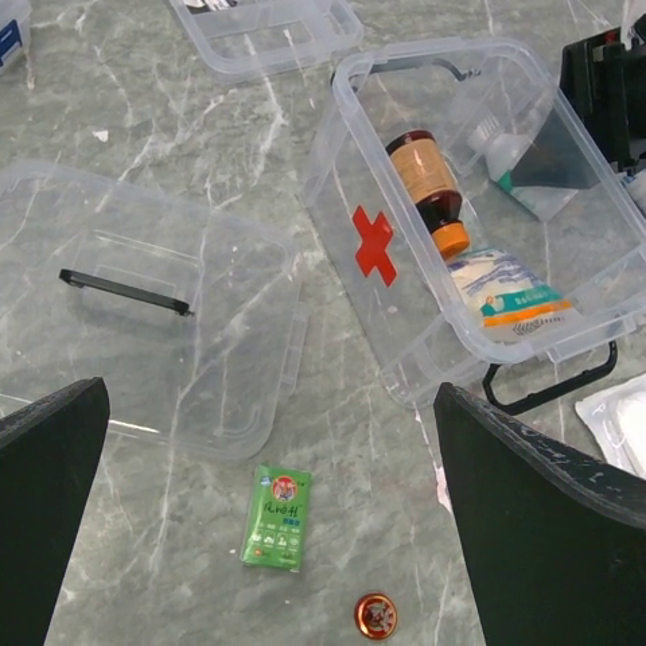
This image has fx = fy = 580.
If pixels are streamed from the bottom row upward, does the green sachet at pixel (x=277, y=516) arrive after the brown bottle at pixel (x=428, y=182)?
no
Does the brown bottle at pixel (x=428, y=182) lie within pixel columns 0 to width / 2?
no
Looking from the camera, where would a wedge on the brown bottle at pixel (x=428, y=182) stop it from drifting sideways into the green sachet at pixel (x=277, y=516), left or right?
left
